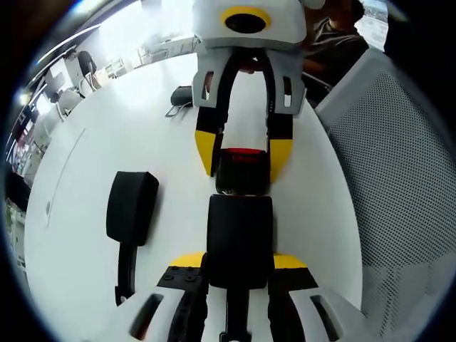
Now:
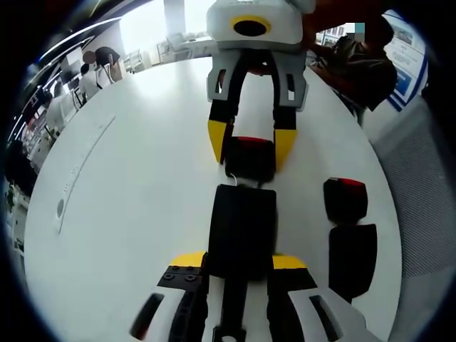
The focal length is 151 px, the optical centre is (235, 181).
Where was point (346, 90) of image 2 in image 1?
[316, 71]
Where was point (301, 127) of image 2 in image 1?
hidden
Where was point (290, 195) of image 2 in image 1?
[180, 172]
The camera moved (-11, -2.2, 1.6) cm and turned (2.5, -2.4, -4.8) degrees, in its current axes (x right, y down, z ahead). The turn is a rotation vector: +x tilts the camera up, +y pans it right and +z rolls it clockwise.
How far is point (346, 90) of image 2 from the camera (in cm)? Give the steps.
In image 1: (316, 71)
Lens distortion: too large to triangulate
Estimated depth ≈ 55.5 cm
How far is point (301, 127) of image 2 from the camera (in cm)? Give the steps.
In image 1: hidden, so can't triangulate
Estimated depth ≈ 20.6 cm
